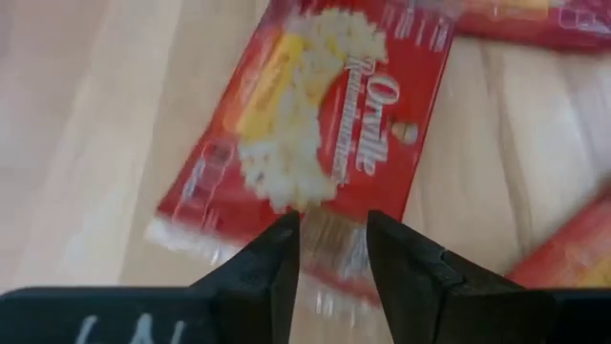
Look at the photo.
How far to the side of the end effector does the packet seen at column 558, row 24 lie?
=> 13.8 centimeters to the right.
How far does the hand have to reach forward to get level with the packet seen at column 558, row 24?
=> 10.5 centimeters.
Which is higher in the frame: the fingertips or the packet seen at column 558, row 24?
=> The packet seen at column 558, row 24.
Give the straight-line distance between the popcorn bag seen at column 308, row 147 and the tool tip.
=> 4.9 centimeters.
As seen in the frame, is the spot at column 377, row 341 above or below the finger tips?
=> Below.
